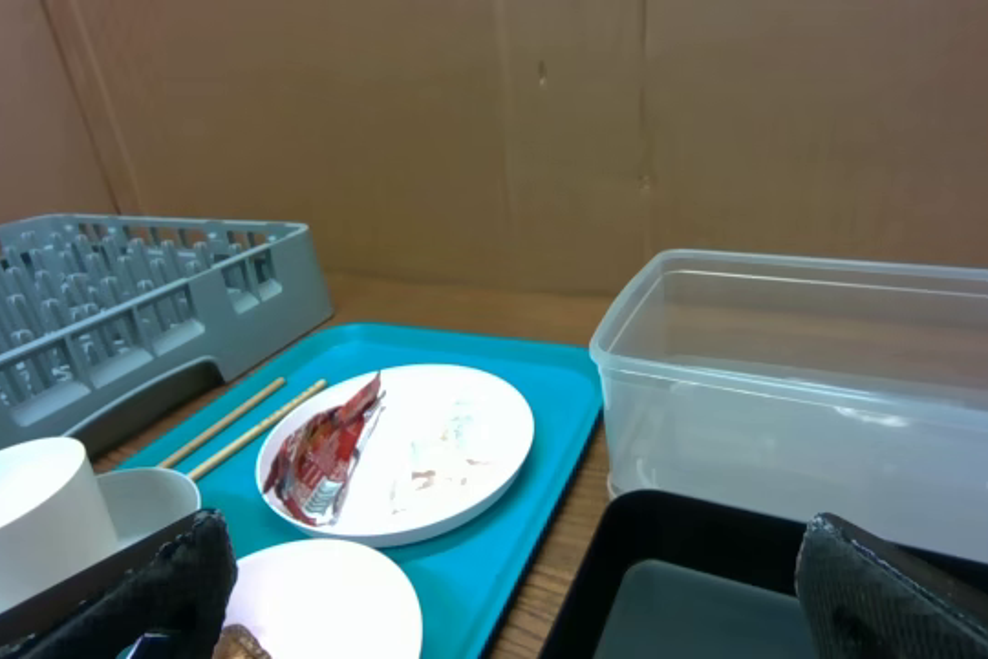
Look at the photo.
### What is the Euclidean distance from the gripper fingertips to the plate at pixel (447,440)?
Distance is 33.3 cm.

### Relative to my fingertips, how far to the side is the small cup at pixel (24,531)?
Best guess: 21.6 cm to the left.

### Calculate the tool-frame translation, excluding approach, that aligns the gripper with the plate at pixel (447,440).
Shift 4.8 cm to the left and 17.7 cm down.

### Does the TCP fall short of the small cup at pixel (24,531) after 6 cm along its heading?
yes

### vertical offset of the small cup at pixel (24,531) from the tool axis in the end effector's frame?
It's 11.8 cm down in the gripper's frame.

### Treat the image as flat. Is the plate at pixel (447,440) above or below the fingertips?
In the image, the plate at pixel (447,440) is above the fingertips.

